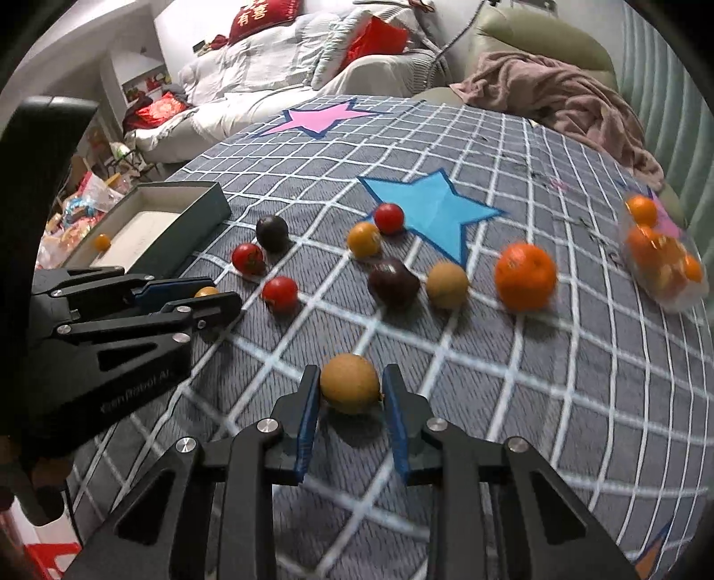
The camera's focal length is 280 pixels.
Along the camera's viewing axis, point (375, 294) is 0.148 metres out.
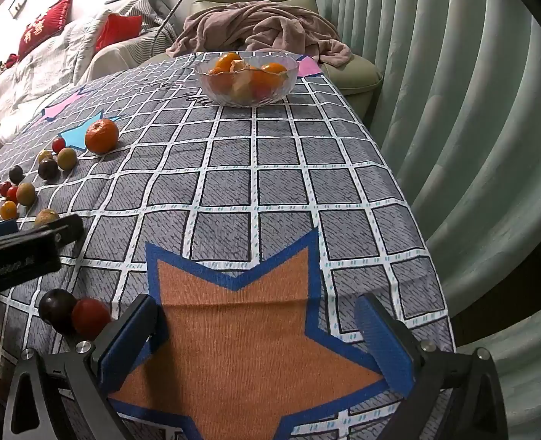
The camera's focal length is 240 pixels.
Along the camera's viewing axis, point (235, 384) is 0.086 metres out.
